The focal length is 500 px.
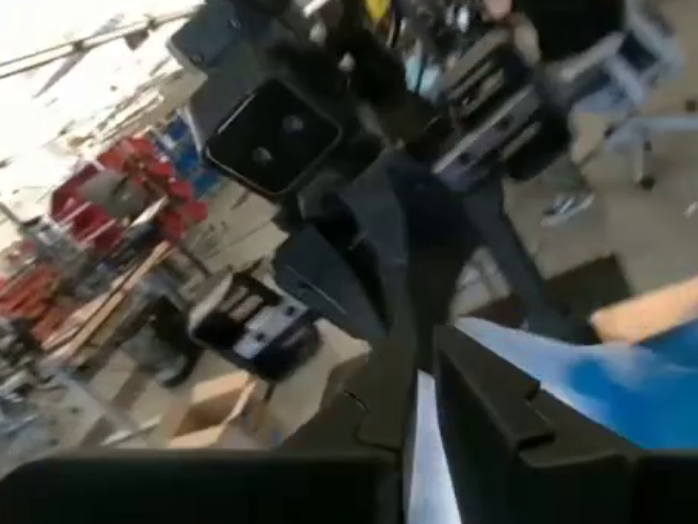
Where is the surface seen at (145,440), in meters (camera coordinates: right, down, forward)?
(-1.286, 1.131, 3.251)

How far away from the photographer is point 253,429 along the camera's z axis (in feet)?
7.686

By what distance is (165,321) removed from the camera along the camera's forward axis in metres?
3.705

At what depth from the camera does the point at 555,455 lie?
0.054 meters

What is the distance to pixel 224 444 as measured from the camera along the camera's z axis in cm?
225.8

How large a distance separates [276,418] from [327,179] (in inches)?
96.27

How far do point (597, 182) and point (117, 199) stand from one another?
371.9 cm

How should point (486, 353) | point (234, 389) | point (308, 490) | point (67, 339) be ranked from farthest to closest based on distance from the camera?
point (67, 339) → point (234, 389) → point (486, 353) → point (308, 490)

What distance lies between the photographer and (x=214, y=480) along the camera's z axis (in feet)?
0.113

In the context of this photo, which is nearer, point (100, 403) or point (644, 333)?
point (644, 333)

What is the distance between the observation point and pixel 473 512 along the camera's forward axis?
7.5 cm

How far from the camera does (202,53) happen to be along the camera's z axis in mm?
236

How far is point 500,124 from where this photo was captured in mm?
202

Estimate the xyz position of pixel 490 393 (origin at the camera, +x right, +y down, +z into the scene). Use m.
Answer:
(0.021, 0.019, 0.071)

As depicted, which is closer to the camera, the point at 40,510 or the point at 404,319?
the point at 40,510

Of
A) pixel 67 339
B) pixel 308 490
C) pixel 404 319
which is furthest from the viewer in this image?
pixel 67 339

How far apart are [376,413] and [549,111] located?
17.8 centimetres

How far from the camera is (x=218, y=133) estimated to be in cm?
19.3

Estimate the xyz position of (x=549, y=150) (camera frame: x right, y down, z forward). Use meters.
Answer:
(0.087, -0.048, 0.210)

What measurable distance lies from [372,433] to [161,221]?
15.234 ft

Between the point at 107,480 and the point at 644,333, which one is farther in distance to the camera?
the point at 644,333

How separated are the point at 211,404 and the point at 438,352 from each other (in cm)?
263.1

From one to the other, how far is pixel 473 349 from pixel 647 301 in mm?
797
